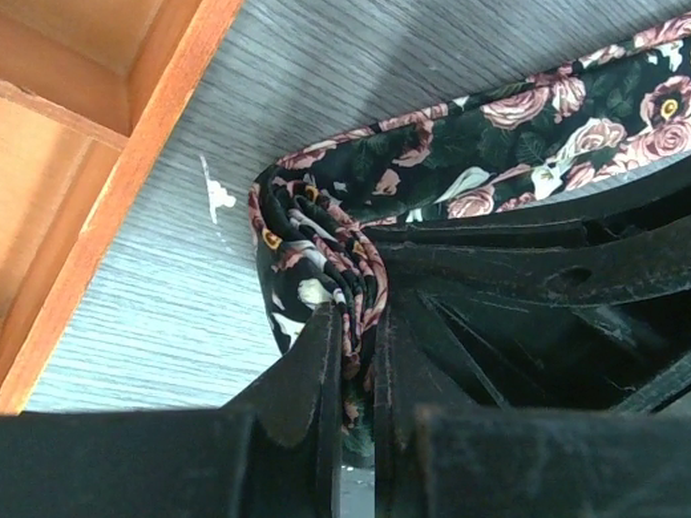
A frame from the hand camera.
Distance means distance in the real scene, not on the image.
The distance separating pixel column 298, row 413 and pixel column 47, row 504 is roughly 50mm.
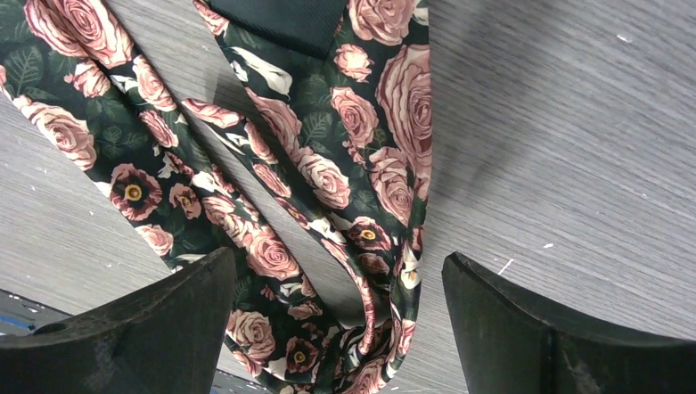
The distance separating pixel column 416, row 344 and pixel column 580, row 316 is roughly 196mm.
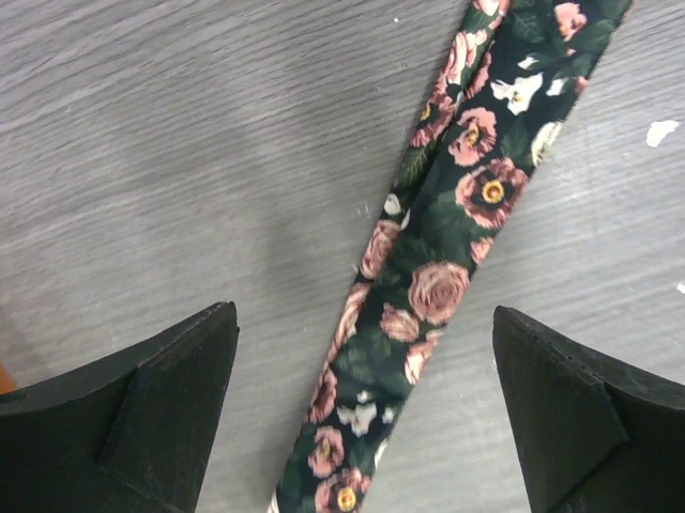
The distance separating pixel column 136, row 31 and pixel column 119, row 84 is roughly 18mm.
